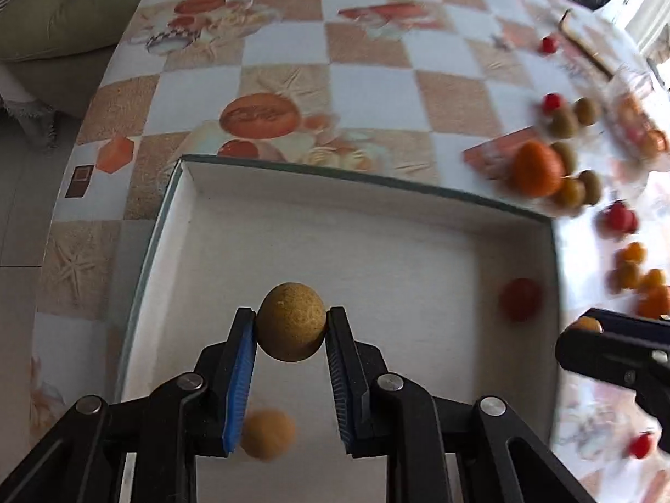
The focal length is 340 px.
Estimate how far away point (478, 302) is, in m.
0.163
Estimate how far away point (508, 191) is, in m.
0.191
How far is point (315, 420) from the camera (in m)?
0.143
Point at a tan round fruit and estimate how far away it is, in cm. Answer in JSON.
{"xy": [289, 325], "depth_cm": 10.6}
